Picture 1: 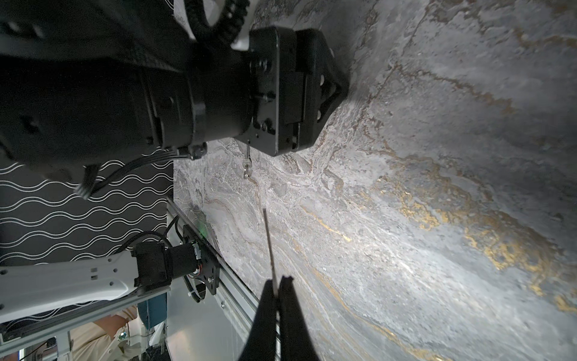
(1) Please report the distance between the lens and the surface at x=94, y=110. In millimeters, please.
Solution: 84 mm
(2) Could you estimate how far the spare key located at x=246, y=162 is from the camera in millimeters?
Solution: 312 mm
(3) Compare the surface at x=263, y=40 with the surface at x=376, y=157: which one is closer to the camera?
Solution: the surface at x=263, y=40
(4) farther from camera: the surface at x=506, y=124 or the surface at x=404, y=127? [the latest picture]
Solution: the surface at x=404, y=127
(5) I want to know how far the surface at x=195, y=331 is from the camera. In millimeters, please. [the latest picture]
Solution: 521 mm
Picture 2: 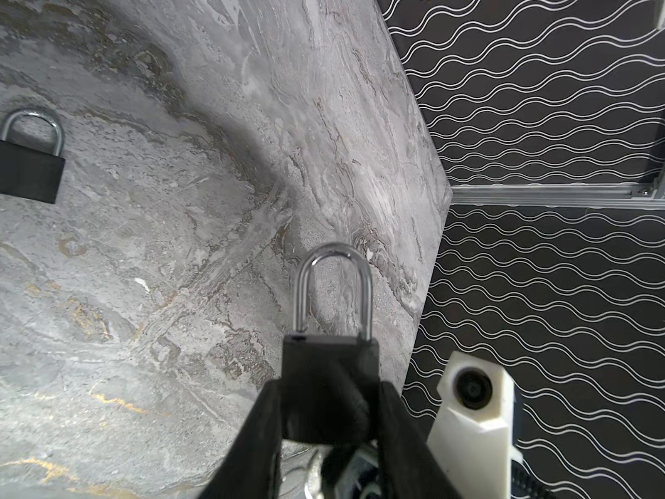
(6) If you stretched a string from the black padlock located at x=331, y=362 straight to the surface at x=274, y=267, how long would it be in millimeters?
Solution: 243 mm
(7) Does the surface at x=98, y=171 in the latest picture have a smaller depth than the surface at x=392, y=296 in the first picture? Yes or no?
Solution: no
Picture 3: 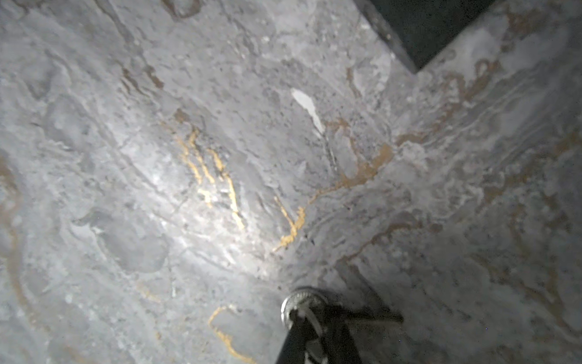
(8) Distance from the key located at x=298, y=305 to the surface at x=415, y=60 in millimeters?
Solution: 79 mm
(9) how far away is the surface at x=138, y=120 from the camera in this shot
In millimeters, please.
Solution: 103 mm
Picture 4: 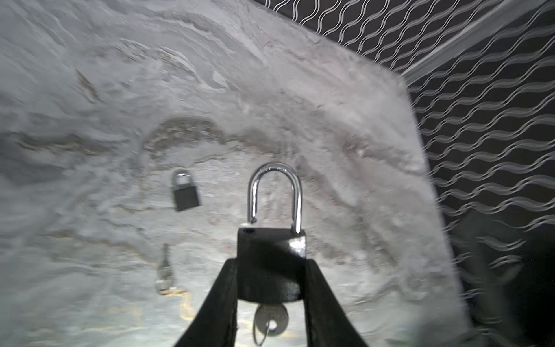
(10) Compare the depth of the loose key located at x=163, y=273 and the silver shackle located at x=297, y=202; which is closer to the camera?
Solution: the silver shackle
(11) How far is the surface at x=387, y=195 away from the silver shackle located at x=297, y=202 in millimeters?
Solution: 472 mm
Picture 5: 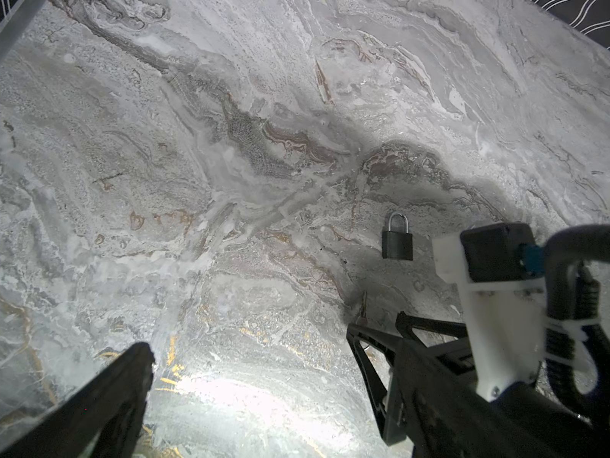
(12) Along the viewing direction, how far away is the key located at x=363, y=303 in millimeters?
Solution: 282 mm
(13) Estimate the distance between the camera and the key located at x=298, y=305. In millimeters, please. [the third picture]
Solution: 100 mm
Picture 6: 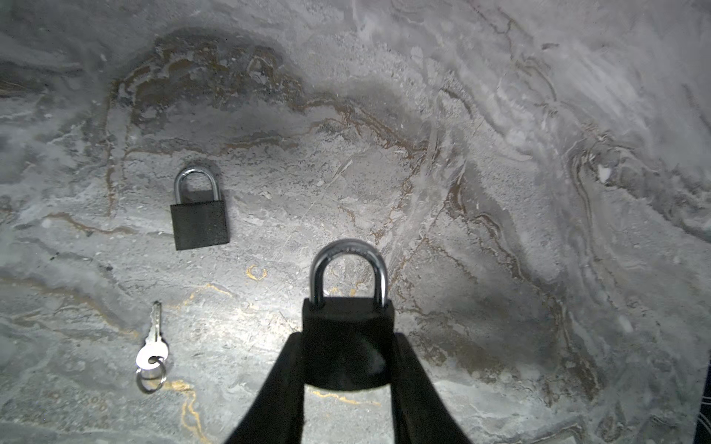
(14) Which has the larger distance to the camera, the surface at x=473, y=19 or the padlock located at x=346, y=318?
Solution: the surface at x=473, y=19
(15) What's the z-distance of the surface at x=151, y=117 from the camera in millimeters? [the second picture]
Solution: 212 mm
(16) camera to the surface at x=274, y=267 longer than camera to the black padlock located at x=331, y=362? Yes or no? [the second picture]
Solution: yes
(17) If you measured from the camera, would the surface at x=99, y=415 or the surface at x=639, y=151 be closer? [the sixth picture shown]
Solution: the surface at x=99, y=415
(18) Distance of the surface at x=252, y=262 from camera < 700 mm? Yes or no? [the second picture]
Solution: yes
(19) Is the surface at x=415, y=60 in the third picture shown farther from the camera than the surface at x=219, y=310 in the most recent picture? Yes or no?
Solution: no
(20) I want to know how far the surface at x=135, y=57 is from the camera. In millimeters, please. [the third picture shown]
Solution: 99 mm
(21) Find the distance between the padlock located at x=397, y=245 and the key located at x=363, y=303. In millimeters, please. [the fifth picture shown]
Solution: 69 mm
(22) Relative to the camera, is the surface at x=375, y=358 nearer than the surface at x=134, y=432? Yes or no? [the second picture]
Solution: yes
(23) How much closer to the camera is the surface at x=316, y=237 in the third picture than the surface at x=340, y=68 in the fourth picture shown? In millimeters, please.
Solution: 442 mm
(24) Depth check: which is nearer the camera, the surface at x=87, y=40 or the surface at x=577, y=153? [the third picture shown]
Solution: the surface at x=577, y=153
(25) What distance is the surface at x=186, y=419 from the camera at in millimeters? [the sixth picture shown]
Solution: 178 mm
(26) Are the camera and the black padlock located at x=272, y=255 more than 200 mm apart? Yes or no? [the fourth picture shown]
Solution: no
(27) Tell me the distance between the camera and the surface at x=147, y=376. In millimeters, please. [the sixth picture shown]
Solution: 169 mm
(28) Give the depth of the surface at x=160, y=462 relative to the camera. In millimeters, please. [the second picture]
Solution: 255 mm
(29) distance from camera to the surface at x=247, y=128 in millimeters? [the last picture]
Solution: 177 mm
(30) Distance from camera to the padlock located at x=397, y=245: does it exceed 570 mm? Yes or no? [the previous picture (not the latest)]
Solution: no
